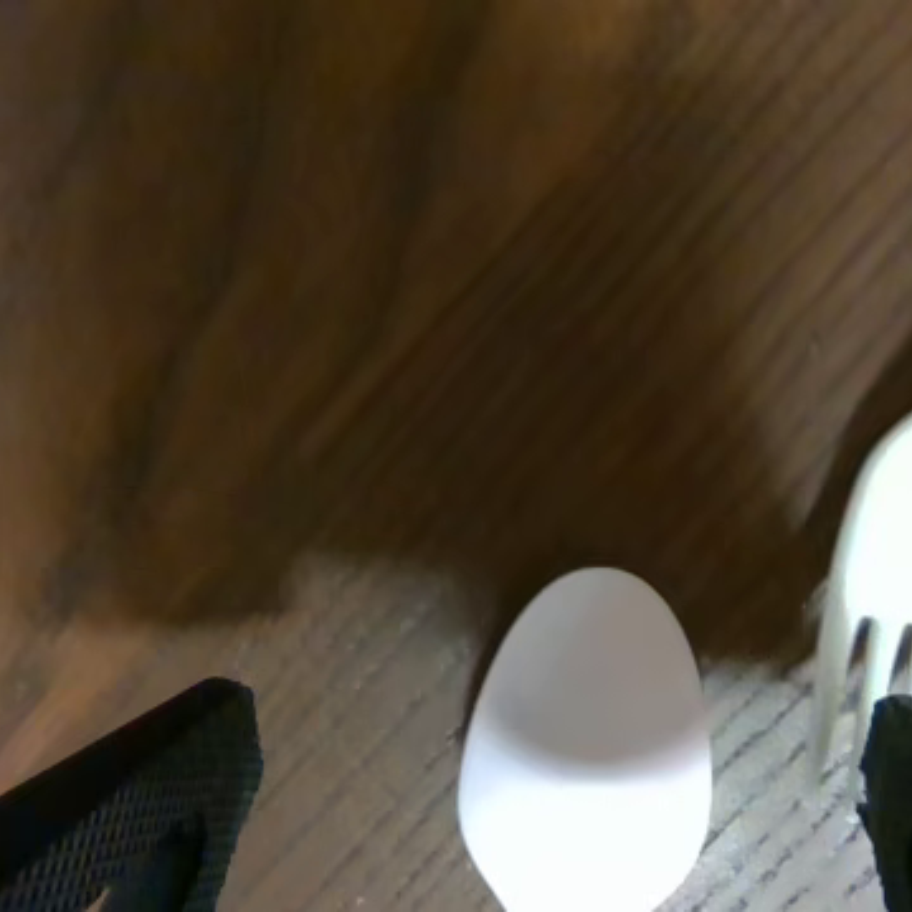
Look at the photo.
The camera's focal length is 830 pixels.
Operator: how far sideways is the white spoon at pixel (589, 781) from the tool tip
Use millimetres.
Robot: 5 mm right
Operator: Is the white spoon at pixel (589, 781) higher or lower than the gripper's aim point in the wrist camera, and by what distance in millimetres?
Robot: 19 mm down
